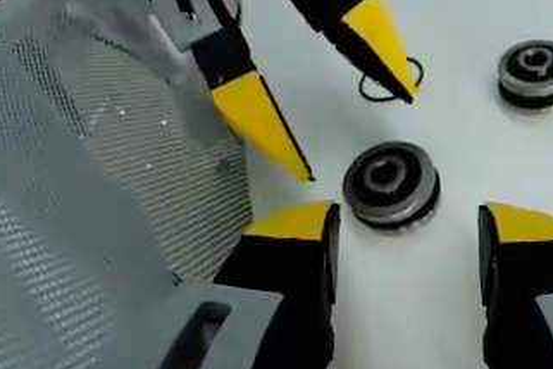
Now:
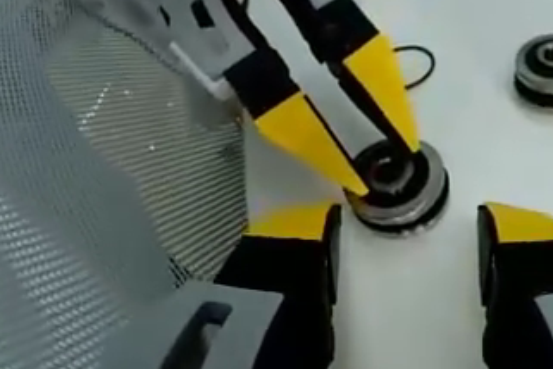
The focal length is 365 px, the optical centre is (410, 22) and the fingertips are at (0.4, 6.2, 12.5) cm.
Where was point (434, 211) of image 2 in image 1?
[426, 208]
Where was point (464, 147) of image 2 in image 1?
[453, 149]
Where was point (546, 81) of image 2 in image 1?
[528, 85]
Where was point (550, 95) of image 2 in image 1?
[531, 98]
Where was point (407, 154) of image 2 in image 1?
[400, 156]
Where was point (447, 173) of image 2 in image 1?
[437, 173]
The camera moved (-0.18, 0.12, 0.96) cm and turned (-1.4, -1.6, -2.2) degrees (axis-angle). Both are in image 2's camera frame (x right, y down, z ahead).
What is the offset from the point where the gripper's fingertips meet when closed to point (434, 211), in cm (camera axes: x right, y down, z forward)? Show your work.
Match in image 1: (426, 208)
Lens distortion: too large to triangulate
Estimated depth: about 12.6 cm
Right of the camera: about 0.9 cm
Down from the camera: about 7.2 cm
Offset = (right, down, depth) - fingertips = (0.9, 7.2, 12.6) - (0.4, 6.2, 12.5) = (0.5, 1.0, 0.1) cm
If I closed now, would that point be between the fingertips? yes
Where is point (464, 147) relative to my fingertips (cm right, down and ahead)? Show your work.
Match in image 1: (453, 149)
Lens distortion: small
Corrected for the turn = (453, 149) rotated by (1.4, 1.6, 2.2) degrees = (458, 141)
Shift in x = 458 - 464 = -6 px, too small to triangulate
Estimated depth: about 15.7 cm
Right of the camera: about 2.4 cm
Down from the camera: about 5.6 cm
Offset = (right, down, depth) - fingertips = (2.4, 5.6, 15.7) - (0.4, 6.2, 12.5) = (2.0, -0.6, 3.2) cm
If I closed now, would that point be between the fingertips? no
